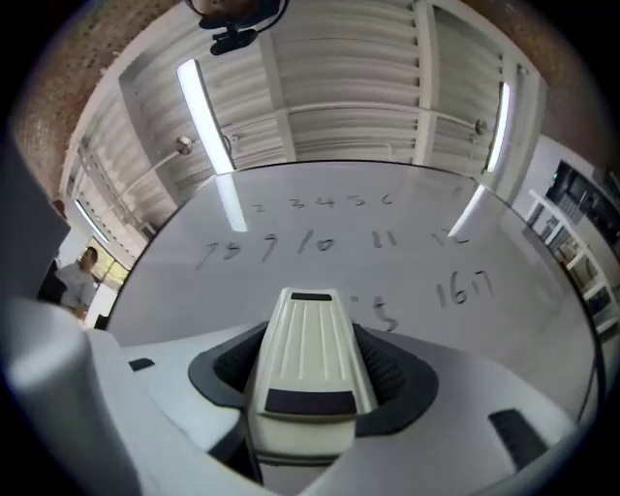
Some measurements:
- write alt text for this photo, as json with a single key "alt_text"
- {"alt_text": "fisheye view of a gripper holding a pale ridged block against a whiteboard with rows of handwritten numbers, with a person in the background at left"}
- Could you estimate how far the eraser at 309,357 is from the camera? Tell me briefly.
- Somewhere near 0.066 meters.
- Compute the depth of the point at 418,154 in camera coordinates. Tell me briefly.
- Looks like 1.392 meters.
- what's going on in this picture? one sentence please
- a robot gripper is holding a whitish, ridged block that looks like an eraser over a whiteboard with handwritten numbers on it, some of them partly wiped away, in a room with a white ceiling and long strip lights.
